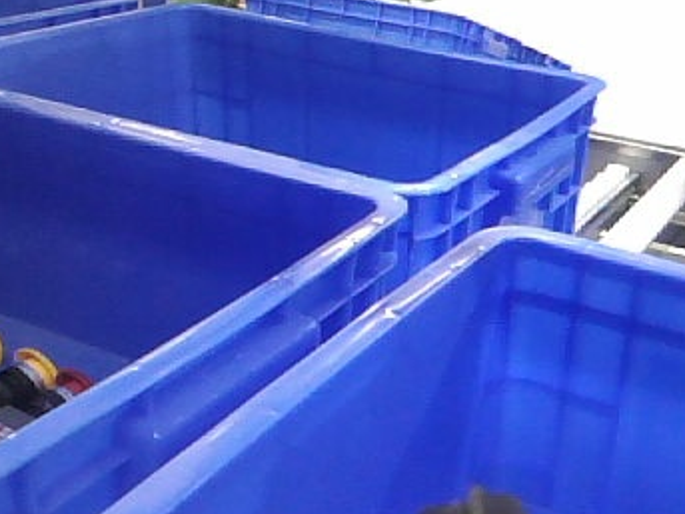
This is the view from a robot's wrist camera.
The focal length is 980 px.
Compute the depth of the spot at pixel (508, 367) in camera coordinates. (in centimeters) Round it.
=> About 50 cm
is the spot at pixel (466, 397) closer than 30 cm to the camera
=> No
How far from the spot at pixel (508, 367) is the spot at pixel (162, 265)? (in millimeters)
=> About 225 mm
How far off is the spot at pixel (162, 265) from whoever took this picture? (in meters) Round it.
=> About 0.61 m
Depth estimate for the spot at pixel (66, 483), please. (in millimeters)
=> About 334 mm
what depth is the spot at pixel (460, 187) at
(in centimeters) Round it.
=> About 57 cm
